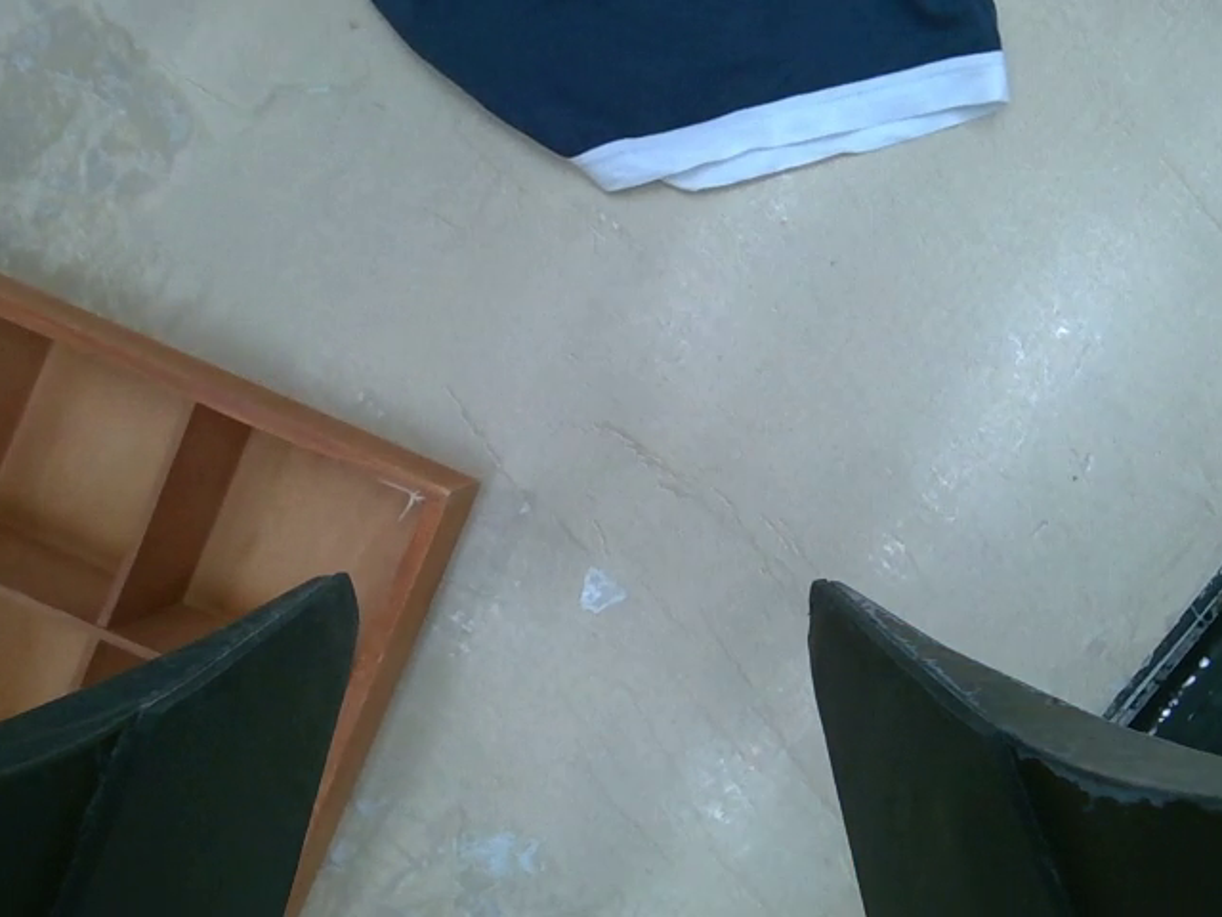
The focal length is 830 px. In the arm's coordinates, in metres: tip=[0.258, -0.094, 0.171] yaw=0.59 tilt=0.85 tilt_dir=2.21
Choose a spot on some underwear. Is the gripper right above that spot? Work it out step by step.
Underwear: pixel (690, 94)
Where the gripper would land: (621, 529)
Gap right in the picture ≈ 0.024 m
Gap up in the picture ≈ 0.158 m
Picture right, in the arm's axes = (cos(yaw), sin(yaw)) = (cos(0.59), sin(0.59)) = (0.831, 0.556)
Picture up, in the arm's axes = (-sin(yaw), cos(yaw)) = (-0.556, 0.831)
Move = gap right * picture right + gap up * picture up = 0.024 * (0.831, 0.556) + 0.158 * (-0.556, 0.831) = (-0.068, 0.145) m
Target = tip + move = (0.258, -0.094) + (-0.068, 0.145) = (0.190, 0.051) m
Length of the move = sqrt((-0.068)^2 + 0.145^2) = 0.160 m
Lined up (within 0.02 m)? 0.160 >= 0.02, so no
